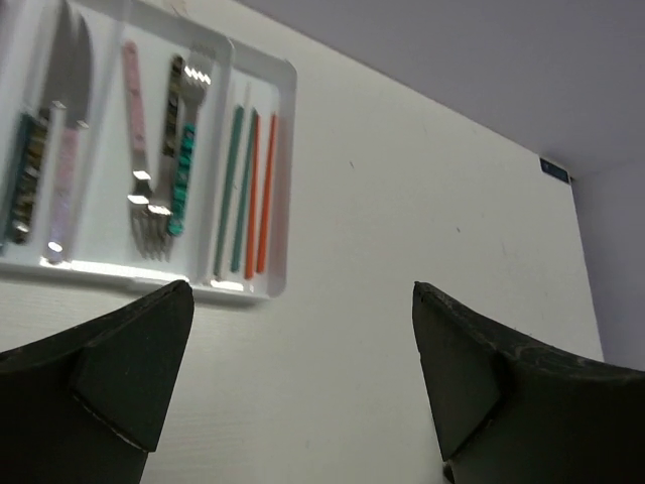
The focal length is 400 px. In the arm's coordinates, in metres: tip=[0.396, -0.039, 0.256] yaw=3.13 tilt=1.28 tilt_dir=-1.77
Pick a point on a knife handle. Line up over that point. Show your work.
Knife handle: pixel (25, 197)
Going straight down, the gripper lands at: (160, 343)
Offset right in the picture ≈ -0.118 m
Offset up in the picture ≈ 0.103 m
Picture right, in the arm's axes = (cos(yaw), sin(yaw)) = (cos(3.13), sin(3.13)) = (-1.000, 0.012)
Picture up, in the arm's axes = (-sin(yaw), cos(yaw)) = (-0.012, -1.000)
Move = offset right * picture right + offset up * picture up = -0.118 * (-1.000, 0.012) + 0.103 * (-0.012, -1.000) = (0.117, -0.104) m
Goal = tip + move = (0.396, -0.039) + (0.117, -0.104) = (0.513, -0.143) m
Distance to move = sqrt(0.117^2 + (-0.104)^2) = 0.157 m
Already lined up (within 0.02 m)? 0.157 >= 0.02, so no
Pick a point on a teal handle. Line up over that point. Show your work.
Teal handle: pixel (182, 176)
Going straight down, the gripper lands at: (160, 343)
Offset right in the picture ≈ -0.007 m (measured in the arm's xy plane; from this camera angle, the point appears right of the landing spot)
Offset up in the picture ≈ 0.145 m
Picture right, in the arm's axes = (cos(yaw), sin(yaw)) = (cos(3.13), sin(3.13)) = (-1.000, 0.012)
Picture up, in the arm's axes = (-sin(yaw), cos(yaw)) = (-0.012, -1.000)
Move = offset right * picture right + offset up * picture up = -0.007 * (-1.000, 0.012) + 0.145 * (-0.012, -1.000) = (0.005, -0.145) m
Goal = tip + move = (0.396, -0.039) + (0.005, -0.145) = (0.401, -0.184) m
Distance to move = sqrt(0.005^2 + (-0.145)^2) = 0.145 m
Already lined up (within 0.02 m)? 0.145 >= 0.02, so no
